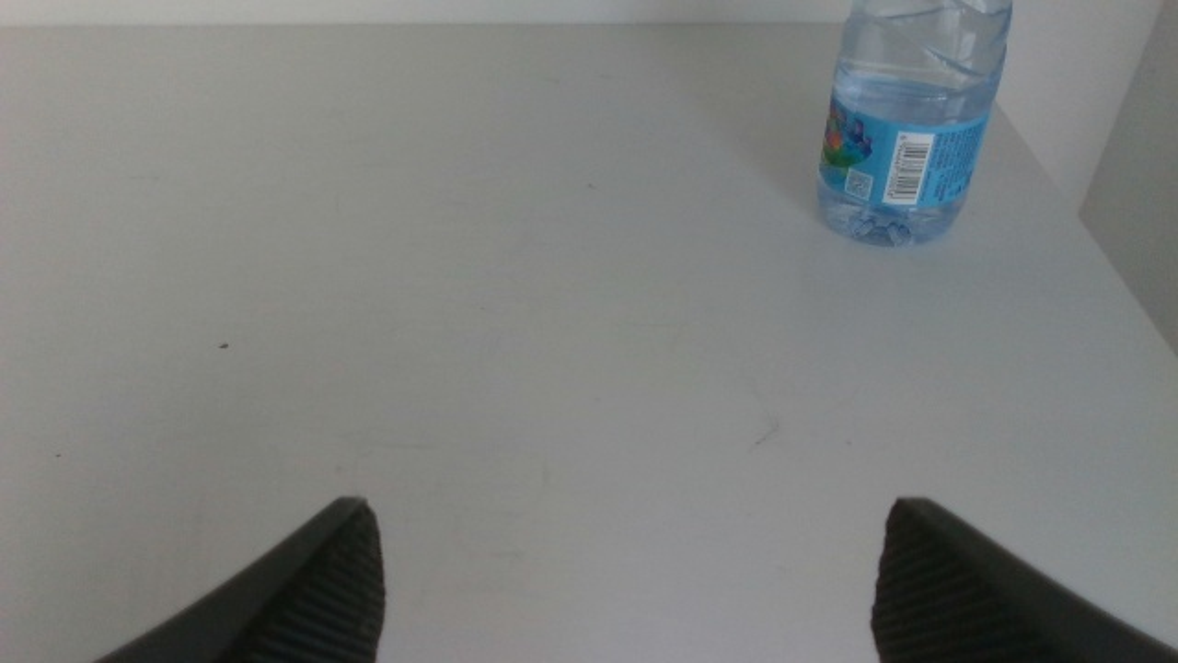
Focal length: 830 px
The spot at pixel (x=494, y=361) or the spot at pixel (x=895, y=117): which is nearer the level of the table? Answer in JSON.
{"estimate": "spot at pixel (x=494, y=361)"}

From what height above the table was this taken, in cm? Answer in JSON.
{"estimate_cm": 22.2}

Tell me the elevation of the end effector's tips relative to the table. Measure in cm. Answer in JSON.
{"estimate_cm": 12.0}

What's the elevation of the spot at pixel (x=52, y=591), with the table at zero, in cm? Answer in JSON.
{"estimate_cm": 0.0}

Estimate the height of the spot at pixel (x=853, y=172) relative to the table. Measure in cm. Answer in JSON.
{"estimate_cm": 3.6}

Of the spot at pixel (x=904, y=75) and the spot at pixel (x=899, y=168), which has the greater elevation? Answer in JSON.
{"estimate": "spot at pixel (x=904, y=75)"}

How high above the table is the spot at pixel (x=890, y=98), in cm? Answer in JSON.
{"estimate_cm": 7.2}

